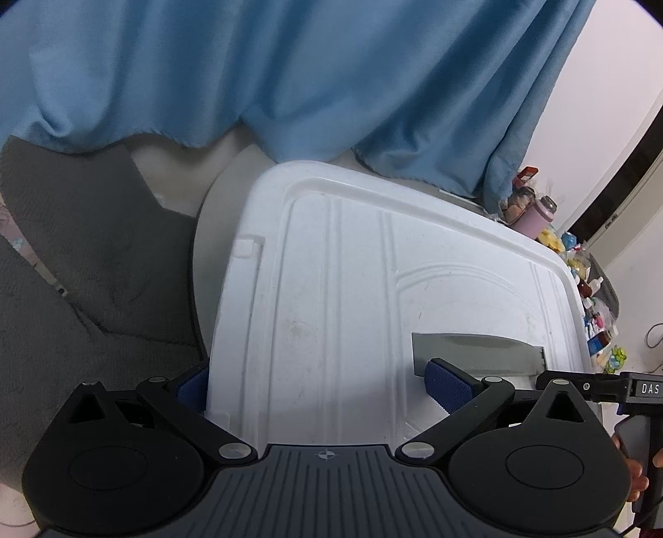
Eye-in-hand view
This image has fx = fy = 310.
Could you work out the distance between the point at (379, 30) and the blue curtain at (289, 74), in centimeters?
22.7 cm
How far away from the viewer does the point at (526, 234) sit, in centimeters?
78.9 cm
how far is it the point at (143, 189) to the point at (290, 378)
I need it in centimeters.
86.2 cm
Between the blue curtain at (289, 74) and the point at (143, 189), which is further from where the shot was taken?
the point at (143, 189)
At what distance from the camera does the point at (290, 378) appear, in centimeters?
12.8 cm
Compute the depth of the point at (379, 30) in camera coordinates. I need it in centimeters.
48.9 cm
